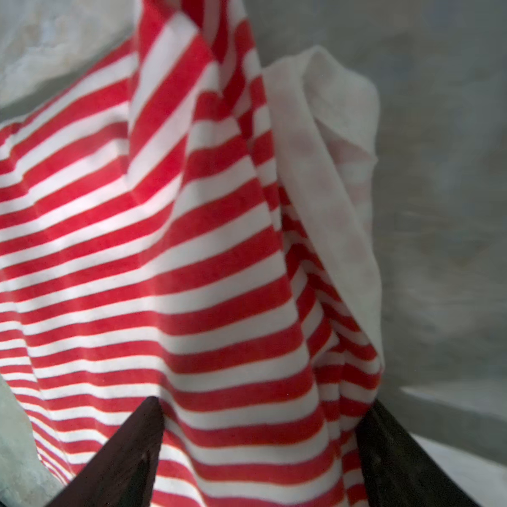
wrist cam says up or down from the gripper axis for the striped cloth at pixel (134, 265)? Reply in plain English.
The gripper, to aim squarely at the striped cloth at pixel (134, 265), must move in the image up.
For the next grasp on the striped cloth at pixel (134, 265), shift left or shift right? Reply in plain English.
Aligning the TCP with the striped cloth at pixel (134, 265) requires a shift to the left.
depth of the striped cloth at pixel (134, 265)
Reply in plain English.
The camera sees the striped cloth at pixel (134, 265) at a depth of 97 millimeters.
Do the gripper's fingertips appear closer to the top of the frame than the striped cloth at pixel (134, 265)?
No.
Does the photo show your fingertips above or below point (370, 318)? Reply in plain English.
In the photo, the fingertips are below point (370, 318).
